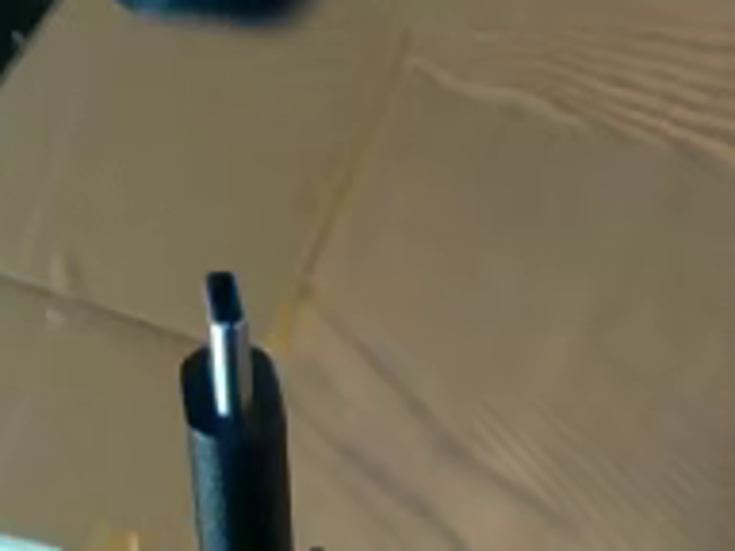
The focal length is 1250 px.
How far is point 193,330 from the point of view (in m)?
0.989

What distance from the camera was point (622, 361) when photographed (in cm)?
61.1

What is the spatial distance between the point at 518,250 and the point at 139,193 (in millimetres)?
345

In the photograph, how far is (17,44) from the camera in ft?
0.754

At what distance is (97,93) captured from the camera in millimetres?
914

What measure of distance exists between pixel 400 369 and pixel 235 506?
0.723m

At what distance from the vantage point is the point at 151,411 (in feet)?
3.268

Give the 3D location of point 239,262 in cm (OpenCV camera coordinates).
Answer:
(-10.4, -1.1, 98.4)

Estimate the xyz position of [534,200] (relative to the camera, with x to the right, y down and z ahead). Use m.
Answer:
(0.093, -0.043, 0.727)

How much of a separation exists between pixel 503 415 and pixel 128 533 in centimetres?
45.4

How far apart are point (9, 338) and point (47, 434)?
3.43 inches

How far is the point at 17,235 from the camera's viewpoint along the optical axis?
0.921 m

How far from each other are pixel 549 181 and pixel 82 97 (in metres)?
0.379

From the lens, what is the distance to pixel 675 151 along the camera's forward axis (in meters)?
0.625

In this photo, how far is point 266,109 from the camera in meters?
0.960

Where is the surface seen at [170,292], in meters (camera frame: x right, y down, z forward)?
(-0.157, 0.014, 0.973)

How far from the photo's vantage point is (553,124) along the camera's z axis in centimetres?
73.1
